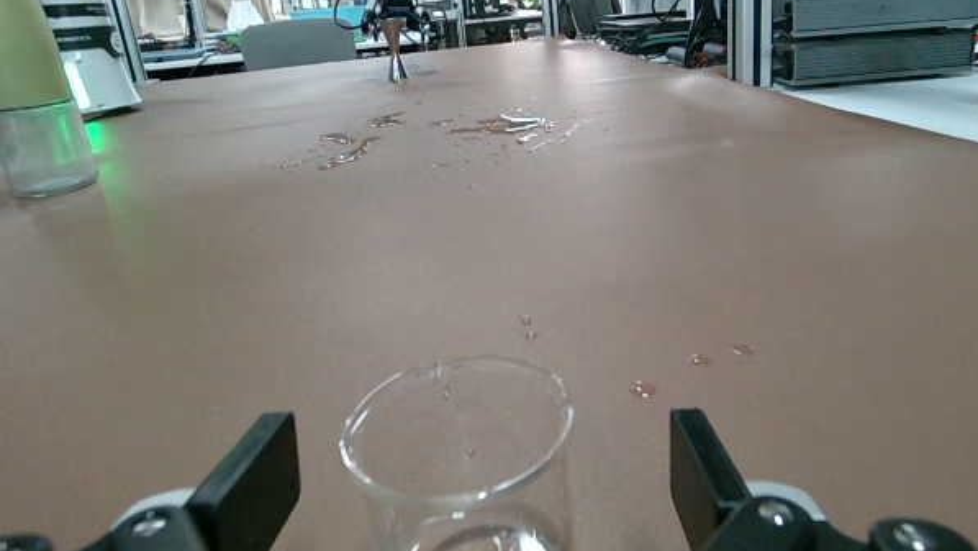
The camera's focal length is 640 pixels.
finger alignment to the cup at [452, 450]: 1.4 centimetres left and 3.5 centimetres down.
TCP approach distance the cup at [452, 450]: 4.7 centimetres.
